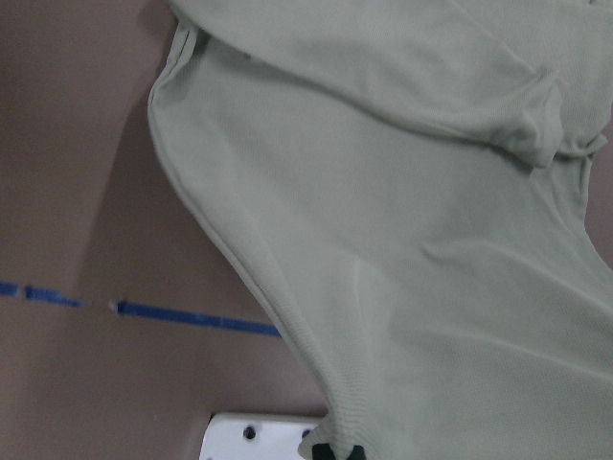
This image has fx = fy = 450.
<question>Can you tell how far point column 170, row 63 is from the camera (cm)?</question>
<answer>Point column 170, row 63 sits about 36.0 centimetres away.</answer>
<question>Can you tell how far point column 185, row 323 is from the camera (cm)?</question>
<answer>Point column 185, row 323 sits about 39.6 centimetres away.</answer>
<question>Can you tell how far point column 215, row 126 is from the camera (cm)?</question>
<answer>Point column 215, row 126 sits about 36.9 centimetres away.</answer>
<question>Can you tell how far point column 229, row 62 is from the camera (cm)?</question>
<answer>Point column 229, row 62 sits about 37.7 centimetres away.</answer>
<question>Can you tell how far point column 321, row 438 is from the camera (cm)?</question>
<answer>Point column 321, row 438 sits about 16.6 centimetres away.</answer>
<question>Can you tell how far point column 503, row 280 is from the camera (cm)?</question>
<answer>Point column 503, row 280 sits about 45.6 centimetres away.</answer>
